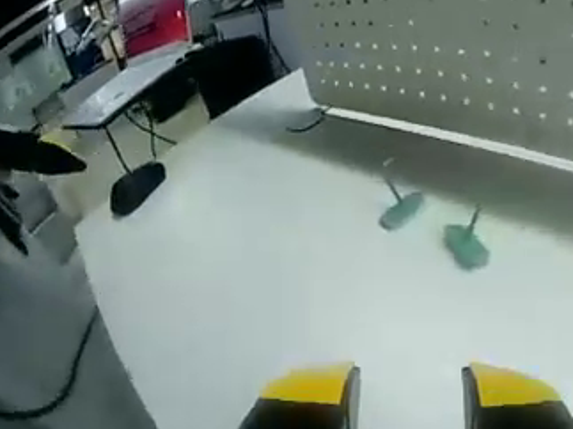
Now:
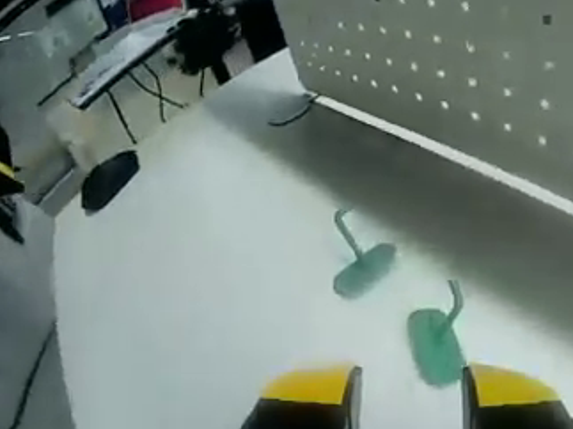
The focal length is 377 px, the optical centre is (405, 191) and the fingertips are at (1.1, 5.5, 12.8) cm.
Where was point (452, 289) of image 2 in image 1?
[473, 210]
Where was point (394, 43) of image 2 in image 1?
[408, 55]
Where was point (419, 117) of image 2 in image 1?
[431, 113]
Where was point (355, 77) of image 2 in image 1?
[368, 86]
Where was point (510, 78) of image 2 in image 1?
[516, 75]
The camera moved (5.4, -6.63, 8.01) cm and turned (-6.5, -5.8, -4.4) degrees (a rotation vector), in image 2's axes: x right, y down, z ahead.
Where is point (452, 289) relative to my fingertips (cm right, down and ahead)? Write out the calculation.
Match in image 1: (473, 210)
Lens distortion: small
Without the rotation = (473, 210) rotated by (6.5, 5.8, 4.4) degrees = (513, 174)
Disparity in y = 174 - 289 = -115 px
Pixels from centre = 174 - 191 = -17 px
Depth = (focal length * move down - pixels from centre * move ahead) / disparity = (377 * (-6.63) - (-17) * 8.01) / (-115) = (-2499.51 - (-136.17)) / (-115) = -2363.34 / (-115) = 20.6 cm
Right of the camera: about 2.6 cm
Down from the camera: about 5.5 cm
From the fingertips = (right, down, depth) - fingertips = (2.6, 5.5, 20.6) - (1.1, 5.5, 12.8) = (1.5, 0.0, 7.8) cm
Is that point where the fingertips would close? no
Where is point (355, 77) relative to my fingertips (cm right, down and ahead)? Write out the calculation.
Match in image 1: (368, 86)
Lens distortion: small
Without the rotation = (368, 86) rotated by (6.5, 5.8, 4.4) degrees = (416, 38)
Disparity in x = 416 - 355 = 61 px
Pixels from centre = 416 - 405 = 11 px
Depth = (focal length * move right - pixels from centre * move ahead) / disparity = (377 * 5.4 - 11 * 8.01) / 61 = (2035.8 - 88.11) / 61 = 1947.69 / 61 = 31.9 cm
Right of the camera: about -4.4 cm
Down from the camera: about -10.1 cm
From the fingertips = (right, down, depth) - fingertips = (-4.4, -10.1, 31.9) - (1.1, 5.5, 12.8) = (-5.5, -15.6, 19.1) cm
Is that point where the fingertips would close? no
